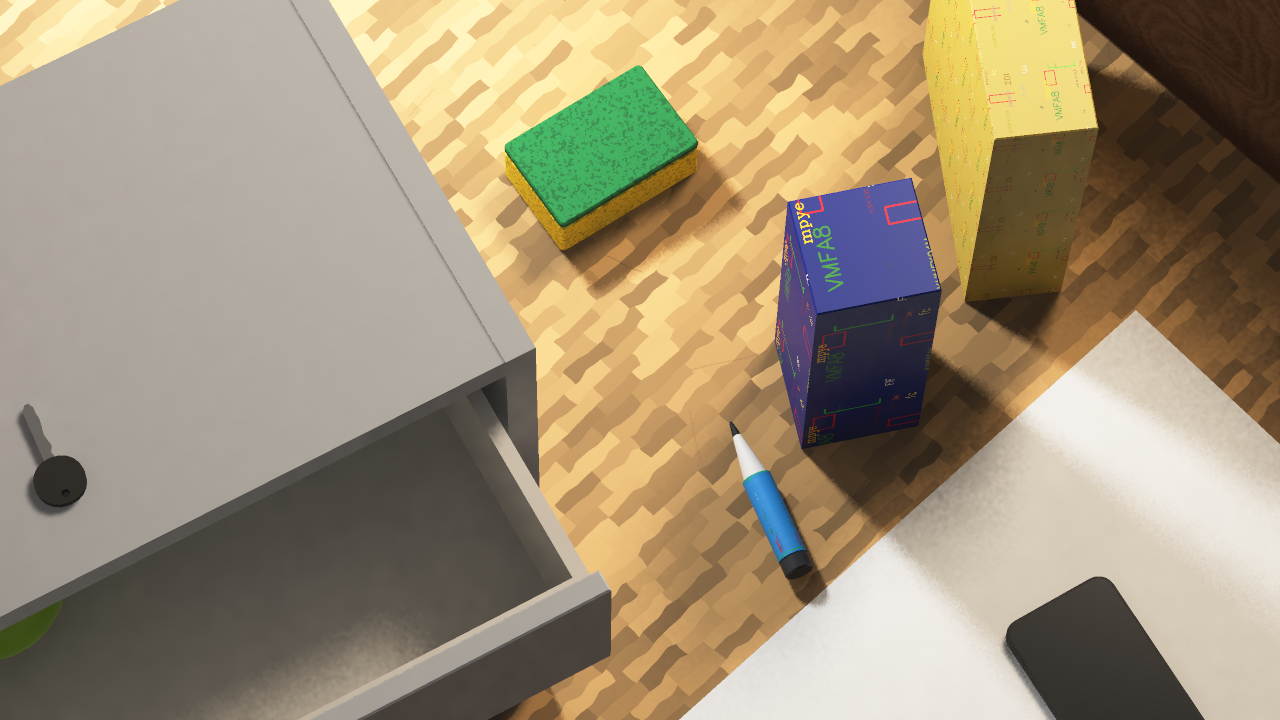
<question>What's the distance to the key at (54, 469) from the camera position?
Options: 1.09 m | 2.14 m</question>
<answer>2.14 m</answer>
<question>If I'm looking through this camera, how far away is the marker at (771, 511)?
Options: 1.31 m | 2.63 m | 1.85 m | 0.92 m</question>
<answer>2.63 m</answer>
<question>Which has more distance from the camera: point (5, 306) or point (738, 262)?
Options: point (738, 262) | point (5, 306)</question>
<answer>point (738, 262)</answer>
